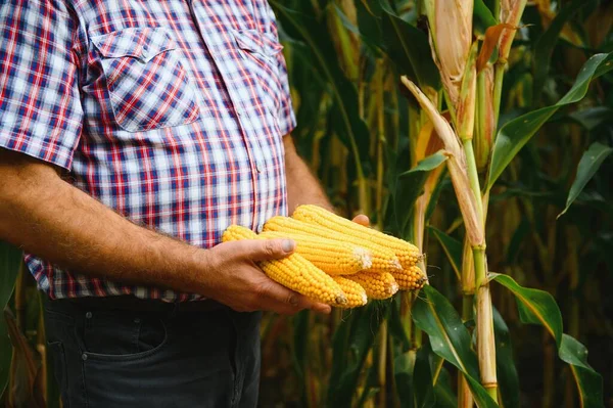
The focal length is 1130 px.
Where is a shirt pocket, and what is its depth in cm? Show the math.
Location: (145, 79)
Edge pixels: (115, 31), (175, 125)
Size in pixels = √((175 - 115)² + (125 - 31)²) = 112 px
Actual size ≈ 15.0 cm
Distance = focal length × actual size / size in pixels = 1130 × 15.0 / 112 = 151.3 cm
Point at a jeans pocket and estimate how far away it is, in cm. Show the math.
Location: (123, 336)
Edge pixels: (81, 338), (167, 334)
Size in pixels = √((167 - 81)² + (338 - 334)²) = 86 px
Actual size ≈ 11.9 cm
Distance = focal length × actual size / size in pixels = 1130 × 11.9 / 86 = 156.4 cm
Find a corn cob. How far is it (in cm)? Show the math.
Location: (319, 231)
Edge pixels: (268, 220), (399, 263)
Size in pixels = √((399 - 268)² + (263 - 220)²) = 138 px
Actual size ≈ 18.1 cm
Distance = focal length × actual size / size in pixels = 1130 × 18.1 / 138 = 148.2 cm
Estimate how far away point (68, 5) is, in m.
1.500
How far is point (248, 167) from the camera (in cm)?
158.9
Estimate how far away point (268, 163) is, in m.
1.633
